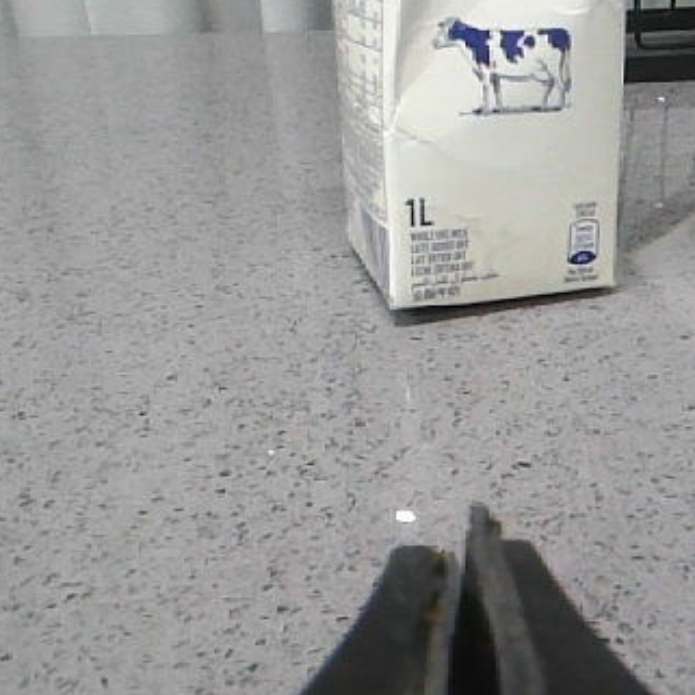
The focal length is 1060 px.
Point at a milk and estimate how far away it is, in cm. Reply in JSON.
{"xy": [477, 9], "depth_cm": 28.8}
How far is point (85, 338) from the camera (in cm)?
32.4
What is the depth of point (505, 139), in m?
0.304
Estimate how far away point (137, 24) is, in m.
0.738
